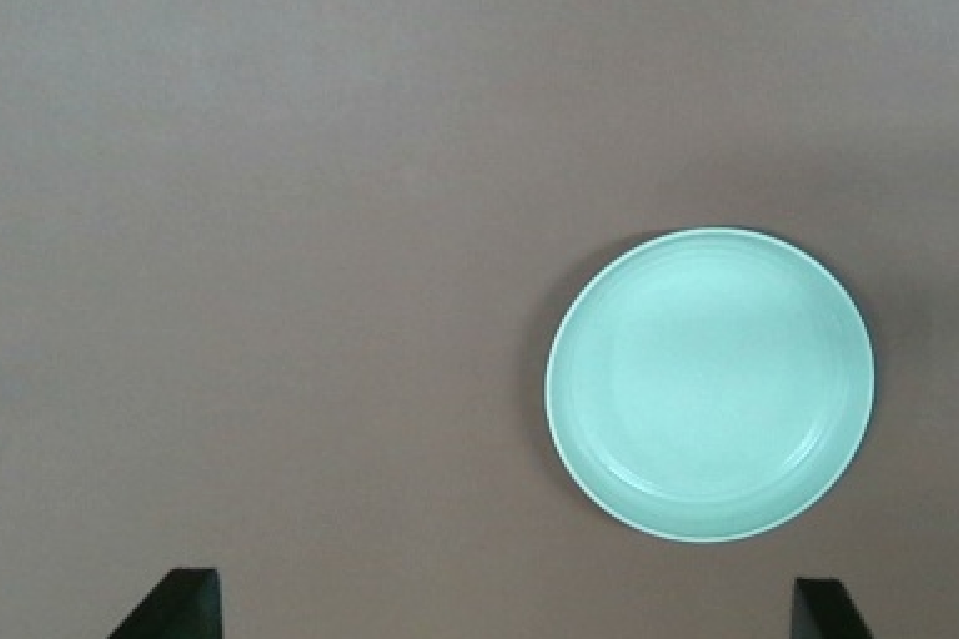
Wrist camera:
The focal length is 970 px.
Input: Not the length, the width: how wide is the round pale mint-green plate at [708, 375]?
Output: ~19.7 centimetres
